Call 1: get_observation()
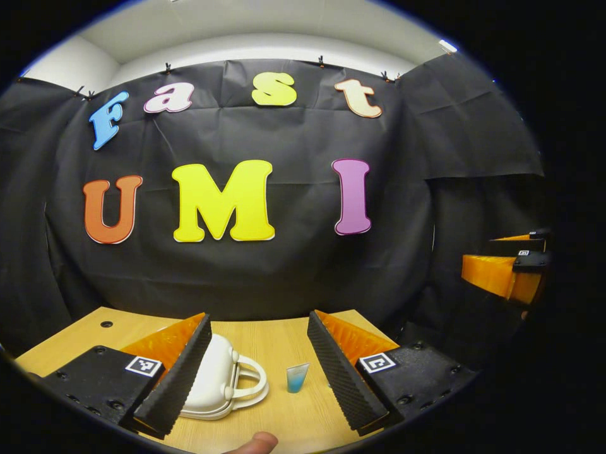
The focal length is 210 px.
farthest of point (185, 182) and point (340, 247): point (340, 247)
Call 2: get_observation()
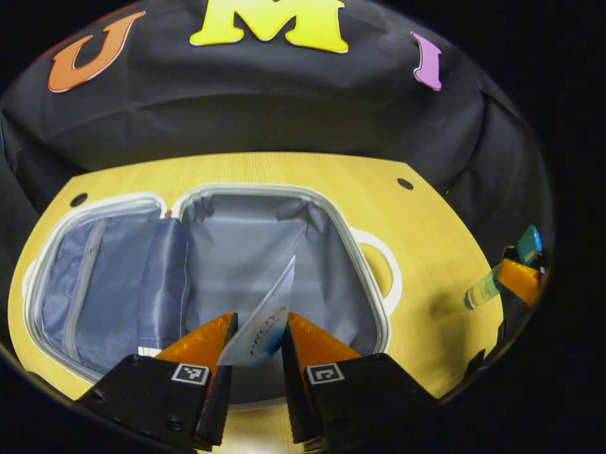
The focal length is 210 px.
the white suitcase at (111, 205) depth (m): 0.188
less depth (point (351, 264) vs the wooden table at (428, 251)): point (351, 264)
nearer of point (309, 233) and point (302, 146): point (309, 233)
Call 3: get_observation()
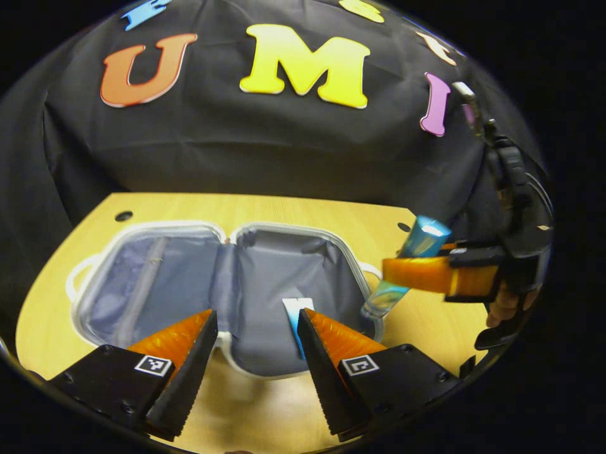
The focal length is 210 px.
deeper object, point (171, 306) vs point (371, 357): point (171, 306)
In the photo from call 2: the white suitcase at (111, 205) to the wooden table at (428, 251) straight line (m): 0.565
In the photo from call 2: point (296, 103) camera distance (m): 0.375
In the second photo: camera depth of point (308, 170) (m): 0.452
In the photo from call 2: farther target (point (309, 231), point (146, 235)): point (309, 231)
